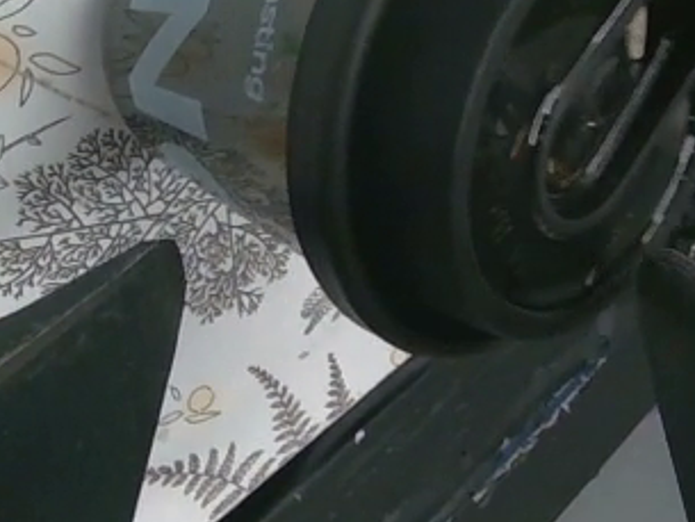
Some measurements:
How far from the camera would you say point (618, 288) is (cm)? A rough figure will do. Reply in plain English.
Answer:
Looks like 15 centimetres.
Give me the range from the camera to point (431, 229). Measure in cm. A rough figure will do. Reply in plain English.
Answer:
I'd estimate 12 centimetres.
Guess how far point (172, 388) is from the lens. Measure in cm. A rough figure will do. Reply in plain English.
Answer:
23 centimetres, roughly.
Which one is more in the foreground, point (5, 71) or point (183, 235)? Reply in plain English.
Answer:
point (5, 71)
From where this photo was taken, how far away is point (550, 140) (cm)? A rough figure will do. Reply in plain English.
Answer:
12 centimetres.
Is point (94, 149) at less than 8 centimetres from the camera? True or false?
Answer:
false
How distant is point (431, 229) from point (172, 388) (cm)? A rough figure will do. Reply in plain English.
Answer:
Straight line: 13 centimetres.
